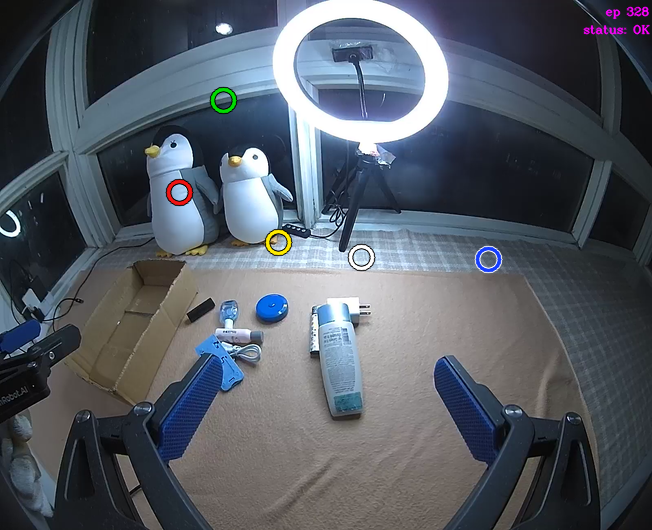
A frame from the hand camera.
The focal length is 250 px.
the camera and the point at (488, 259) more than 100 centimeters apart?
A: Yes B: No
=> B
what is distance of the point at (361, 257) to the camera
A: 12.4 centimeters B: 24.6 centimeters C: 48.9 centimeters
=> C
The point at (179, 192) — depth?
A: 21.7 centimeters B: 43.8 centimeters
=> B
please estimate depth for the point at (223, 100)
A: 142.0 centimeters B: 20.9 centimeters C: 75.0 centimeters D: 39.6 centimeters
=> D
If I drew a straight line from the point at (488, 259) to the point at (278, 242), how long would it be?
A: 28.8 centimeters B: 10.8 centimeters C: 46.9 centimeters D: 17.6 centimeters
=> C
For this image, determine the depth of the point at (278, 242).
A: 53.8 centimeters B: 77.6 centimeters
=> A
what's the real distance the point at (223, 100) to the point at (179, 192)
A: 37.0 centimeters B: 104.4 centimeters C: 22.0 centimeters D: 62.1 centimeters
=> C
